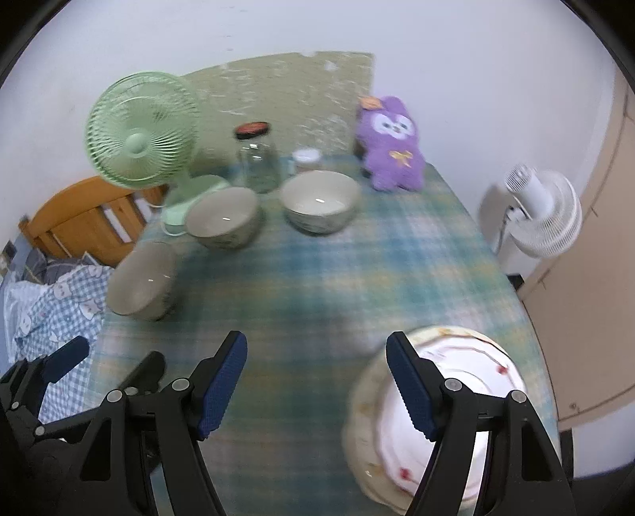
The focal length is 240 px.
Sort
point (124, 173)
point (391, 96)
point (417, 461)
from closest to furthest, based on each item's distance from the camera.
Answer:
point (417, 461), point (124, 173), point (391, 96)

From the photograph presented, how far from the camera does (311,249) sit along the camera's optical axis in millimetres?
377

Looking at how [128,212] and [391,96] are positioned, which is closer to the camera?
[391,96]

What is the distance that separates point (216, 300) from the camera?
327 mm

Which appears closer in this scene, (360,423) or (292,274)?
(360,423)

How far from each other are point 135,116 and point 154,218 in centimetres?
28.0

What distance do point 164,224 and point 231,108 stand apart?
11.77 inches

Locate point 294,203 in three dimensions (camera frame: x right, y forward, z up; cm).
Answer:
(-3.4, 38.0, 11.0)

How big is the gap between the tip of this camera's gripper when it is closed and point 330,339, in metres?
0.164

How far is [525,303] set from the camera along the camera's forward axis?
1013 mm

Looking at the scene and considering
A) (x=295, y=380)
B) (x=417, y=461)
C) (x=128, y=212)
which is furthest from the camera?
(x=128, y=212)

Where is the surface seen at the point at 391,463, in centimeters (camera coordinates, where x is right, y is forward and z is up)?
(6.6, 15.7, -16.5)

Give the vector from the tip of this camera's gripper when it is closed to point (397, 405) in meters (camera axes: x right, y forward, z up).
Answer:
(0.075, 0.066, -0.087)

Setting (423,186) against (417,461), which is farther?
(423,186)

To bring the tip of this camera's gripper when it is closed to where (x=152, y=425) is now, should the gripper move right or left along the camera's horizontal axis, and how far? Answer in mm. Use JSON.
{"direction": "left", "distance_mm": 59}

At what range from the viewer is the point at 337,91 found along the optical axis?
428 millimetres

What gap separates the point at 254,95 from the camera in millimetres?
420

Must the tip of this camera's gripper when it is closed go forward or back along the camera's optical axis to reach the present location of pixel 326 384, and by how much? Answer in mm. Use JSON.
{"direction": "forward", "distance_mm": 124}

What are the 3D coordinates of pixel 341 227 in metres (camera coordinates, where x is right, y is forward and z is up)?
(0.044, 0.405, 0.075)

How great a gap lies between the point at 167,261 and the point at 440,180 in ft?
1.912

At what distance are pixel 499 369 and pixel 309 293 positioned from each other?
0.259 meters

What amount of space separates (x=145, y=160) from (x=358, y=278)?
37.6 centimetres

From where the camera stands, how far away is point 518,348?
0.810 feet

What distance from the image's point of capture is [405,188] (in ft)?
1.532

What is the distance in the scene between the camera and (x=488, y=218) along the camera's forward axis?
72.7cm

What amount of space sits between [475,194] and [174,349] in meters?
0.879

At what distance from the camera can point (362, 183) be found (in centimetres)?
48.8
